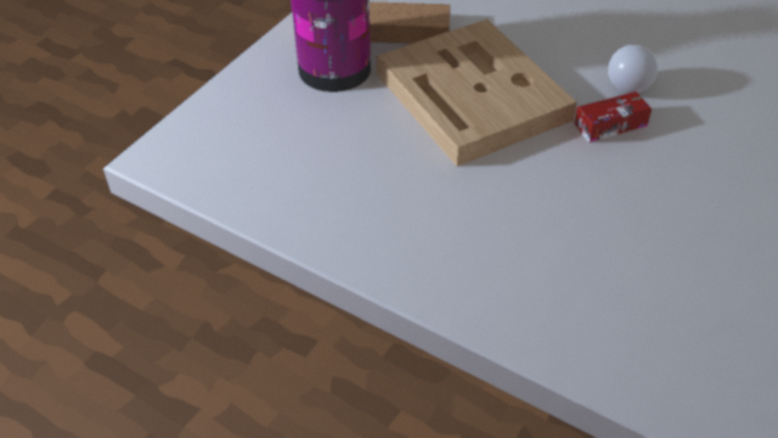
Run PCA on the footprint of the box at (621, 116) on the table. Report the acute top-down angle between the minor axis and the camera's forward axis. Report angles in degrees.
21
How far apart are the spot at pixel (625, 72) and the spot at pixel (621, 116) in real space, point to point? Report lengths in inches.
2
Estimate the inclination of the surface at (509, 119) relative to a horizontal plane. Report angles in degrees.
1
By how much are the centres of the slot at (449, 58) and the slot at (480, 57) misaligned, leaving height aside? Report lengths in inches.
1
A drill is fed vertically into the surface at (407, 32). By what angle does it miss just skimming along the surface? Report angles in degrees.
1
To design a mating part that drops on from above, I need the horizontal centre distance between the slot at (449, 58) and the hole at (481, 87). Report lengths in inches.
2
